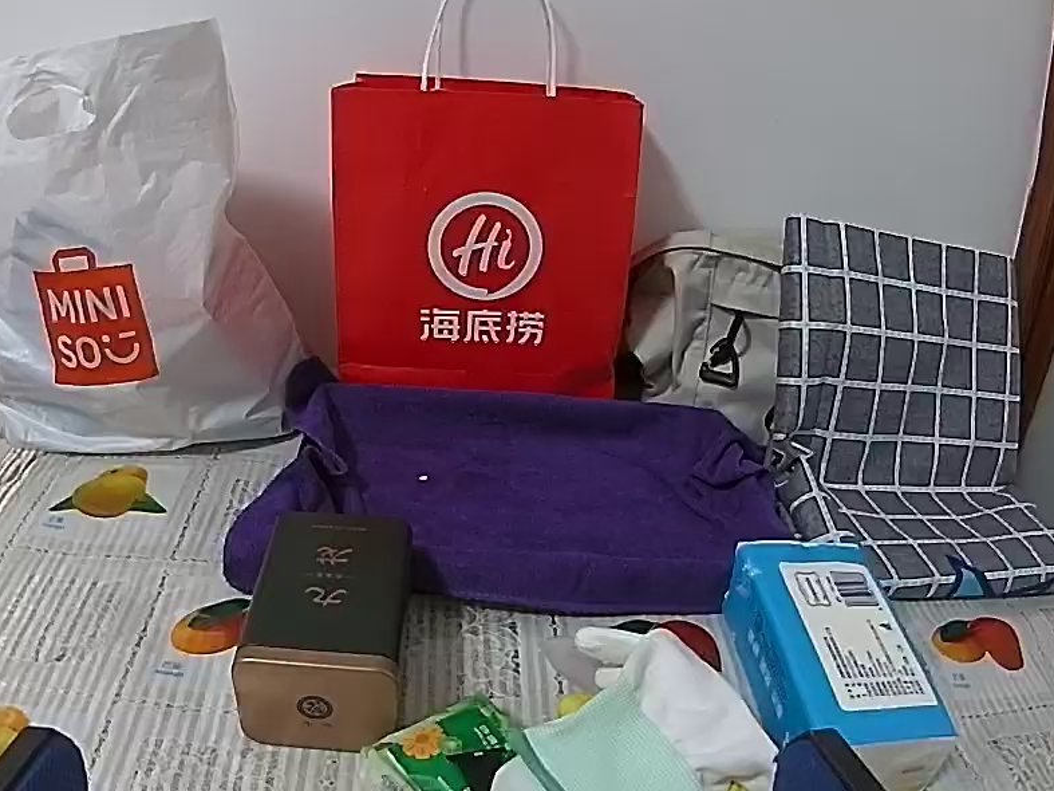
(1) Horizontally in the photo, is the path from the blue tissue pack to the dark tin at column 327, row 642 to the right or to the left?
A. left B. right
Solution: A
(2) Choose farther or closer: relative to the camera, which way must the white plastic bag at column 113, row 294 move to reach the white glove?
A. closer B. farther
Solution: A
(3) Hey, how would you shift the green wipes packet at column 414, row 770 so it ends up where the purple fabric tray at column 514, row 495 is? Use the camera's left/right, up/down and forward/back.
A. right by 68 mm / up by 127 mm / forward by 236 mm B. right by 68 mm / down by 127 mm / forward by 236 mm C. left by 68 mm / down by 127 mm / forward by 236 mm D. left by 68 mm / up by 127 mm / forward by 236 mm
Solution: A
